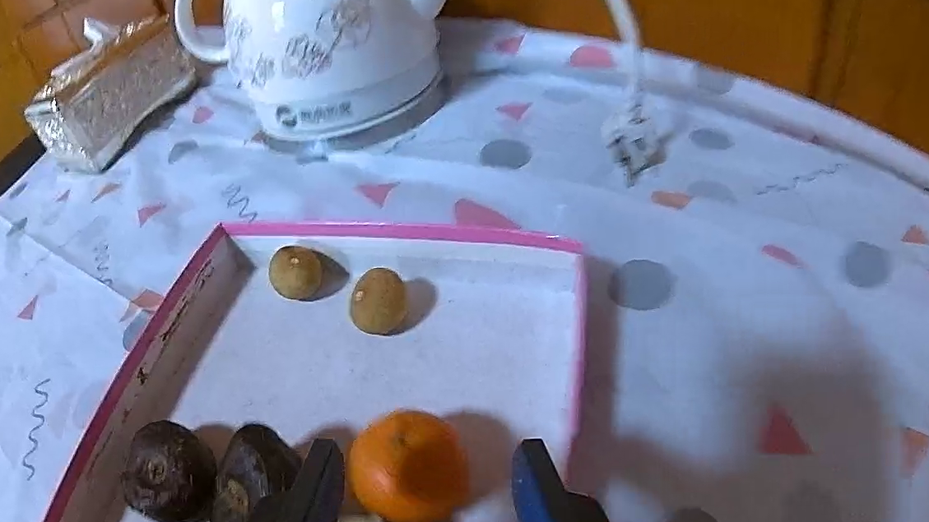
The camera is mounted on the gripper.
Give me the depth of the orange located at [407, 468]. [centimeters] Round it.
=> 15
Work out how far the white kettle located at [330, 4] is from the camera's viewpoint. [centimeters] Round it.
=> 26
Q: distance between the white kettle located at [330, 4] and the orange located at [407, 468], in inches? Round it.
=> 10
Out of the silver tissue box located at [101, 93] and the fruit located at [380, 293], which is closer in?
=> fruit
